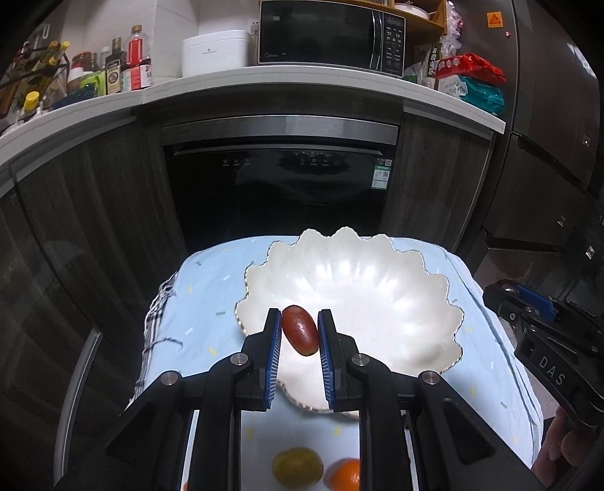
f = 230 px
I want the depth gap: how far behind the red oblong fruit at <300, 331> is the light blue cloth at <211, 287> in centimeters? Answer in JSON.
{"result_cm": 23.3}
How far away does the point at <336, 212> sit from the point where this was shot in centimeters? Answer in JSON.
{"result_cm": 60.1}
How far into the scene is the white scalloped bowl at <362, 302>, counting from the camera in centimeters? Answer in JSON.
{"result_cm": 32.4}
How far is the point at <409, 99> from where the picture was taken in centimeters? Answer in JSON.
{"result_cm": 38.4}
